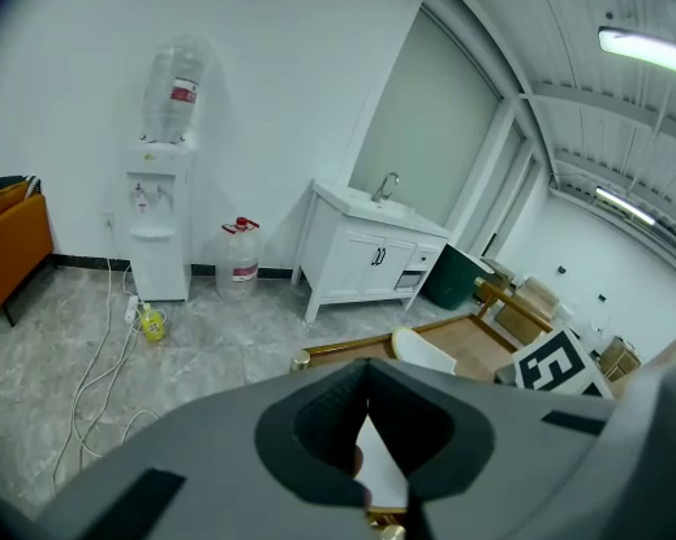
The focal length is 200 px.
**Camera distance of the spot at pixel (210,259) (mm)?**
It's 1274 millimeters away.

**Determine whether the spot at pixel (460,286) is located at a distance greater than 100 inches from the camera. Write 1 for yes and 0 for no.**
0

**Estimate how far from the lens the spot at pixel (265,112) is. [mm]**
Estimated at 906 millimeters.

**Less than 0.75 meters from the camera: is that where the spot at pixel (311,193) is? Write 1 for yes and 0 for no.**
0

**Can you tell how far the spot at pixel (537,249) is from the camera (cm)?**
That's 284.7 centimeters.

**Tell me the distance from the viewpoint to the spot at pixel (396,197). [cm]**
Roughly 164.0 centimeters from the viewpoint.

